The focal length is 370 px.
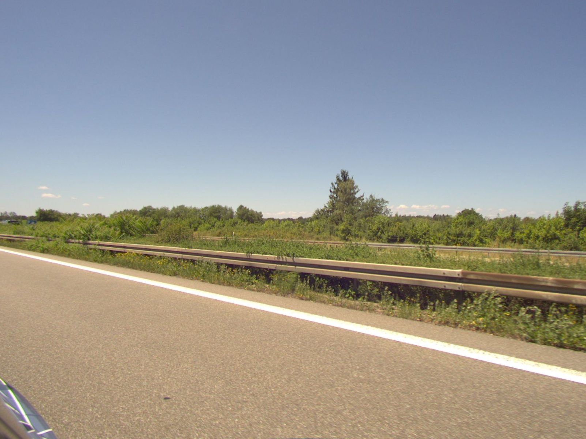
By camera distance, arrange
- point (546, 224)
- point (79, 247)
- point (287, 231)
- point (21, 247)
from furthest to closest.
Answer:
point (287, 231) → point (546, 224) → point (21, 247) → point (79, 247)

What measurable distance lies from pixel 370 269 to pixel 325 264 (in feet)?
3.26

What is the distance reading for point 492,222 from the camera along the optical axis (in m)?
30.9

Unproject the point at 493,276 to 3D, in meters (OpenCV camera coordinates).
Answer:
(2.84, 0.79, 5.09)

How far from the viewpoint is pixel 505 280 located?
495 cm

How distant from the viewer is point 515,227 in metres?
29.5

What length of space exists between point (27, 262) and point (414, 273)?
15409 mm

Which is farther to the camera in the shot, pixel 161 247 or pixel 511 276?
pixel 161 247

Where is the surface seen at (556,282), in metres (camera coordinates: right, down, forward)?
(3.37, 0.79, 4.56)

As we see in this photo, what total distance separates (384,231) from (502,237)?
10.1 metres

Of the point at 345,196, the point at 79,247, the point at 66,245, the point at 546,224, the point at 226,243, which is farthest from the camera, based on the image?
the point at 345,196

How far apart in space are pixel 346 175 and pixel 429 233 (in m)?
45.6

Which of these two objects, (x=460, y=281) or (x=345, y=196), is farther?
(x=345, y=196)

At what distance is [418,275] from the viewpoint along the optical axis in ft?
19.4

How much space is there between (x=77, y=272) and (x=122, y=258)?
1.87 m

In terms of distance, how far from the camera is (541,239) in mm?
27256

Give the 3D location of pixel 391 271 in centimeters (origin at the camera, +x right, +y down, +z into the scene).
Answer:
(170, 87, 624)

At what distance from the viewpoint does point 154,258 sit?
1275cm

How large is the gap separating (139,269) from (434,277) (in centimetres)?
918

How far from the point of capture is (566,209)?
27202 millimetres

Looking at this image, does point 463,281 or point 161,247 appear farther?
point 161,247

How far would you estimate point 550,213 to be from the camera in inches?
1108

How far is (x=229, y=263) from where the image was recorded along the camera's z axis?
924cm
